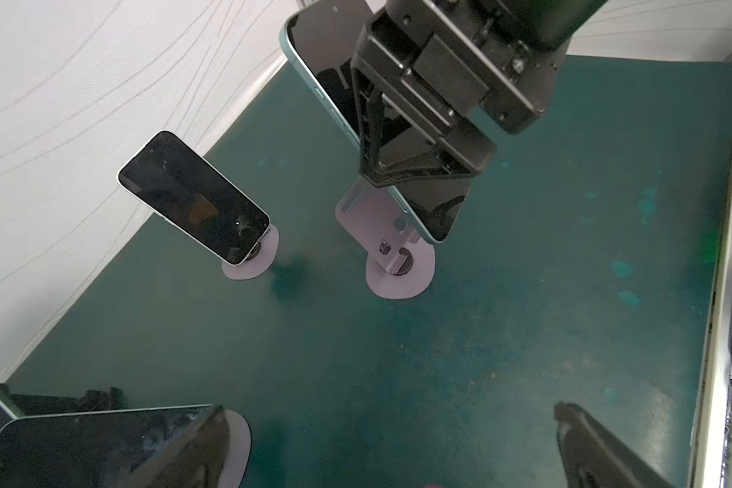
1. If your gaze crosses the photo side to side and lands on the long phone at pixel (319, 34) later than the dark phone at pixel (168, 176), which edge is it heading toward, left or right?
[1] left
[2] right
[2] right
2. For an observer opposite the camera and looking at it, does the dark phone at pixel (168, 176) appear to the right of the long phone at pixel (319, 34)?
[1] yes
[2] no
[1] yes
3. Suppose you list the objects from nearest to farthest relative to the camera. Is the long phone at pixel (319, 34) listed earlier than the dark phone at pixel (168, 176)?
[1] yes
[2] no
[1] yes
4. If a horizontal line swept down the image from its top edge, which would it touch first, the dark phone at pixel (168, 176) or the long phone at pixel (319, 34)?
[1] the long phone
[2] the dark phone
[1] the long phone
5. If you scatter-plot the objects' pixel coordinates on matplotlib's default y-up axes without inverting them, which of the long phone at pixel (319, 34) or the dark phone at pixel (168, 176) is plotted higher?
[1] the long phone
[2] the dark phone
[2] the dark phone
